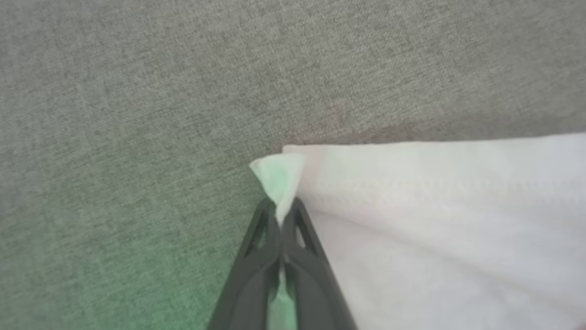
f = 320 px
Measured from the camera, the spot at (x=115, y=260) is 113 millimetres away.
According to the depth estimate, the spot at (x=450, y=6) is 121 millimetres from the camera.
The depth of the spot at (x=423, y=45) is 117 millimetres.
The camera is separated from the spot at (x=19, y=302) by 110 millimetres.
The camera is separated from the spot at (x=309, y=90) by 116 millimetres.
